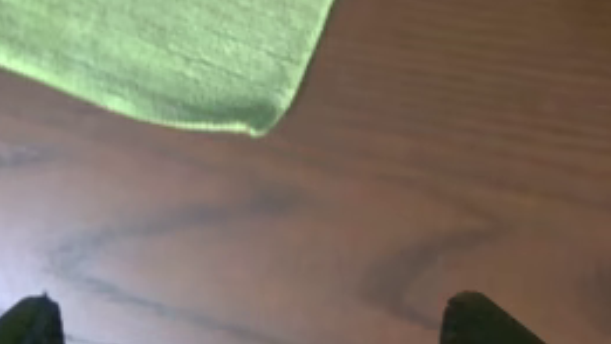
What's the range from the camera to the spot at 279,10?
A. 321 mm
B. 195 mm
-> A
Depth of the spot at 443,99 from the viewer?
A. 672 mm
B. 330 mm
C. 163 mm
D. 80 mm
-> B
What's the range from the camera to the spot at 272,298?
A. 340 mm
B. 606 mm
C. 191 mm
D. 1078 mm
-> A
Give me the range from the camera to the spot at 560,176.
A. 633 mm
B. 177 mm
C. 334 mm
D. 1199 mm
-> C
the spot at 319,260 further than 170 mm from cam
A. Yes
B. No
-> A
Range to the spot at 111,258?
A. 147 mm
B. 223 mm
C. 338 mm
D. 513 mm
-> C
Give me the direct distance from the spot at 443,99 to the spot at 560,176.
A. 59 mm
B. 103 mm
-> A
